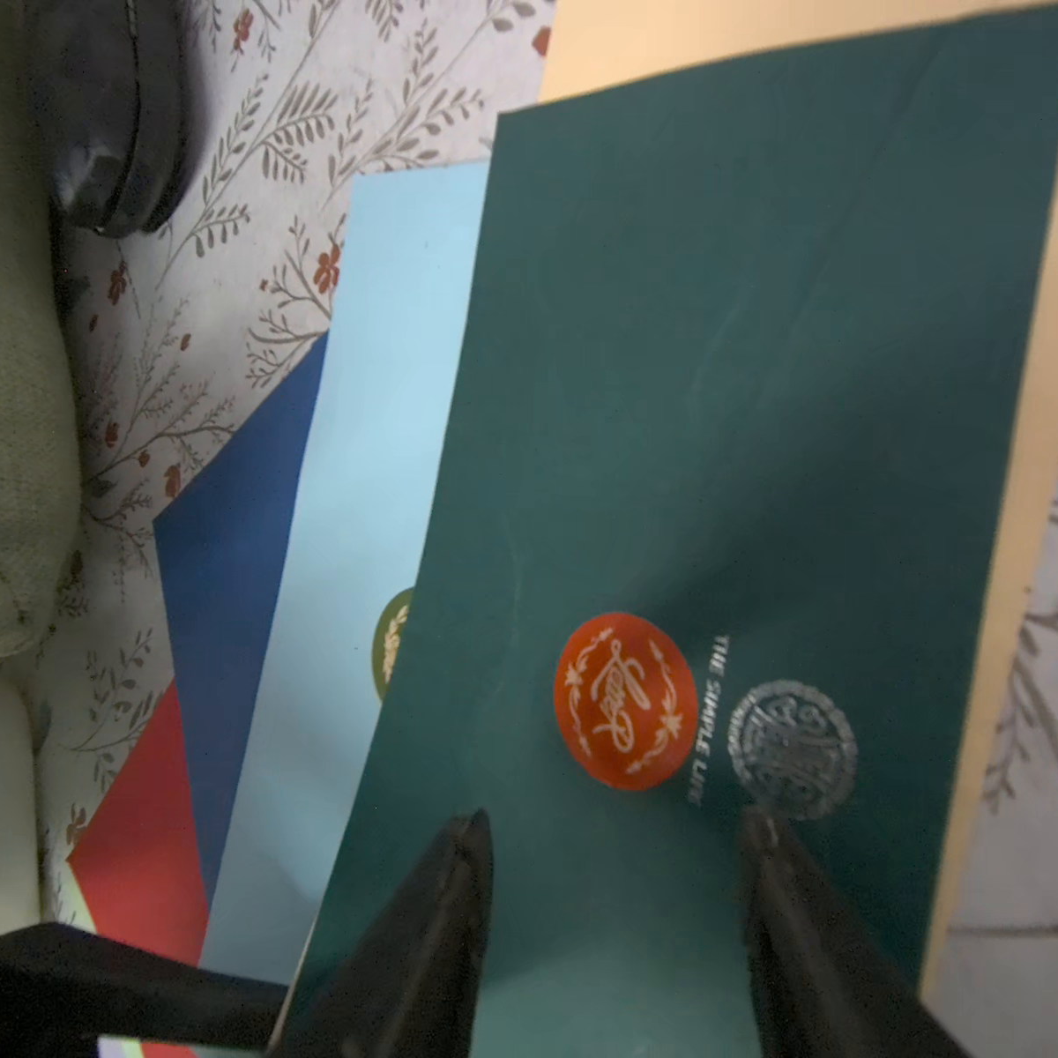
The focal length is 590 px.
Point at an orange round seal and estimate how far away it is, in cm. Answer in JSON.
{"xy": [622, 677], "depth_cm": 10.8}
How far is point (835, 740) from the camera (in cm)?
9.3
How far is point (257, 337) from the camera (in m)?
0.19
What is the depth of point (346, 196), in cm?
17.4
